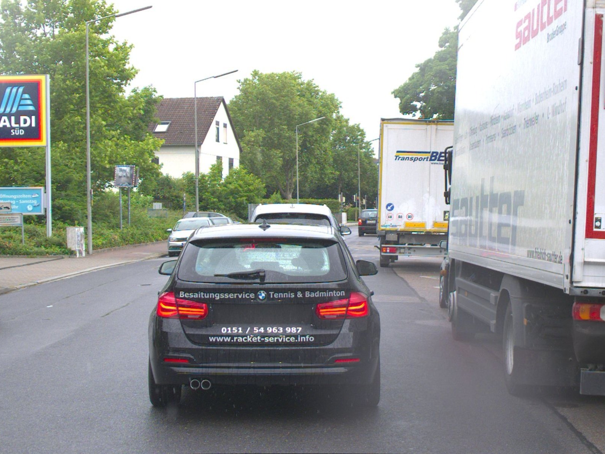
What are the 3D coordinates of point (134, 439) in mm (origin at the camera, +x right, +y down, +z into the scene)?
(-1136, 1420, 8726)

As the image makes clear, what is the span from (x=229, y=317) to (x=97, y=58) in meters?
46.5

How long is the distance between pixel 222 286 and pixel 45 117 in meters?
36.9

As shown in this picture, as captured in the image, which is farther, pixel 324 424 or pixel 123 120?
pixel 123 120

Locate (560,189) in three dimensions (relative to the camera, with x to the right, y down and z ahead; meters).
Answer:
(1.77, -0.25, 8.89)

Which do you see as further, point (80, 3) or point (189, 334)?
point (80, 3)

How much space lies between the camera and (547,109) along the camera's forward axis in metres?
9.80

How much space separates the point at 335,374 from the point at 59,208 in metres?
37.0

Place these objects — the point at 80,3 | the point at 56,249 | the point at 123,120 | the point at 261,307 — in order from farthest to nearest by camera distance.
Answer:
the point at 123,120 > the point at 80,3 > the point at 56,249 > the point at 261,307

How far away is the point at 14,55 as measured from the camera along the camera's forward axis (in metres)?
55.8

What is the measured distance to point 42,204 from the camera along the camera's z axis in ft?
147

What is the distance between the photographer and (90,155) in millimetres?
52996

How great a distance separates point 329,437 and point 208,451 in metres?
0.99

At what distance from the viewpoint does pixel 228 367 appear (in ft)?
29.8

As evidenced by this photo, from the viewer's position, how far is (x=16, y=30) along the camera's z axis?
181ft

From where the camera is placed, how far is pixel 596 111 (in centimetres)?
804

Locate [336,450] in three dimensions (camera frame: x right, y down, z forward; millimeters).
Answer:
(222, 1447, 8445)

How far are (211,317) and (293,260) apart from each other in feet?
2.31

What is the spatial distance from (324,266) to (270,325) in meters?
0.71

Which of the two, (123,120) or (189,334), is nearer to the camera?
(189,334)

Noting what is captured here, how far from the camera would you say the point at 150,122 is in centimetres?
6485

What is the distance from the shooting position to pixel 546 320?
10.4m

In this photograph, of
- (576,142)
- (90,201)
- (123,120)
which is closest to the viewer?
(576,142)
